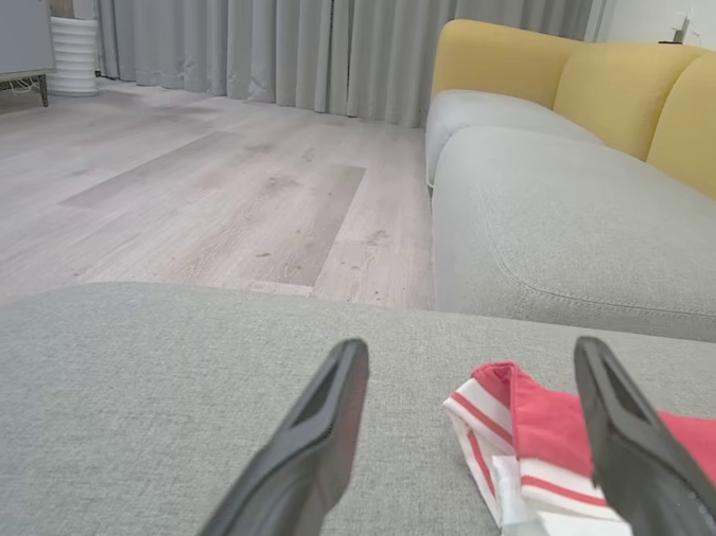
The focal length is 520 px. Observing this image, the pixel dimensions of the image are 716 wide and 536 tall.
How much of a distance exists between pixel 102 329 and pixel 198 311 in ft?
0.174

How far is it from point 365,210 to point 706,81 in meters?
1.067

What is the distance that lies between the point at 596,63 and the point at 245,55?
89.14 inches

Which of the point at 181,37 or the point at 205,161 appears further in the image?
the point at 181,37

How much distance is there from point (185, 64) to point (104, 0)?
1.746 ft

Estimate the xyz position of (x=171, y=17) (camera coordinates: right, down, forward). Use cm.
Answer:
(-108.0, -148.5, 347.9)

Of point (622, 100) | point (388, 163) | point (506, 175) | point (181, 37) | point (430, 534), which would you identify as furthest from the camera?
point (181, 37)

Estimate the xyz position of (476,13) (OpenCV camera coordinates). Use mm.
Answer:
(736, -1583, 3262)

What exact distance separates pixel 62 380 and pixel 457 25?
2718 millimetres

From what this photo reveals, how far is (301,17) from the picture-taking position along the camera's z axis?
3.398 meters

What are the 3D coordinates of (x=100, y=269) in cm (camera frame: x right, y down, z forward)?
(-53.1, 0.8, 121.7)

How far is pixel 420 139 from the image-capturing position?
3.095 m

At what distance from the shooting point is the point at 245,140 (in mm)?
2523

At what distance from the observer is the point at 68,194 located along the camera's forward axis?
1.625 meters

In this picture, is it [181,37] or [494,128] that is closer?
[494,128]

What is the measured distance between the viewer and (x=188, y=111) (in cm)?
299.8

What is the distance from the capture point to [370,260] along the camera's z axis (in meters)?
1.388

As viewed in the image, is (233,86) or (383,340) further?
(233,86)

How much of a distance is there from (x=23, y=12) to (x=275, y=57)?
1398mm

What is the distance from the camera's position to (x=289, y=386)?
0.880ft

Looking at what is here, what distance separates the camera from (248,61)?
3.523 metres

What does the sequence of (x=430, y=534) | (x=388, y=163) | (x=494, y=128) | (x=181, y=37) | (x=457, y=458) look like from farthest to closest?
(x=181, y=37) > (x=388, y=163) > (x=494, y=128) > (x=457, y=458) > (x=430, y=534)

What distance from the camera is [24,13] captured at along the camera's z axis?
242.3 centimetres
